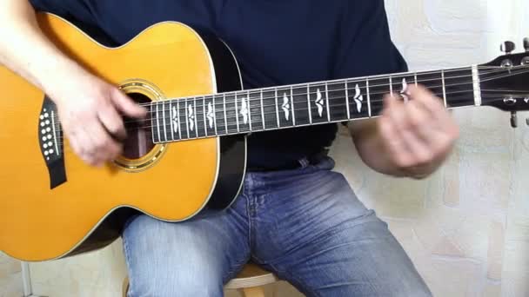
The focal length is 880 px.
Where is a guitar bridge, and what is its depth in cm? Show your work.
Pixel: (51, 143)
Opposite edges: (45, 96), (57, 186)
Apparent size = sqrt((57 - 45)^2 + (186 - 96)^2) = 91 px
True size: about 15.4 cm
Depth = focal length * true size / apparent size = 880 * 15.4 / 91 = 148.9 cm
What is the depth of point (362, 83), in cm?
127.1
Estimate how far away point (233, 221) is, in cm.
144.3
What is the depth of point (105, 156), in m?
1.399
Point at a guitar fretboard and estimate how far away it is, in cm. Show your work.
Pixel: (302, 103)
Opposite edges: (153, 124), (477, 82)
Apparent size = sqrt((477 - 153)^2 + (124 - 82)^2) = 327 px
True size: about 49.1 cm
Depth = focal length * true size / apparent size = 880 * 49.1 / 327 = 132.1 cm
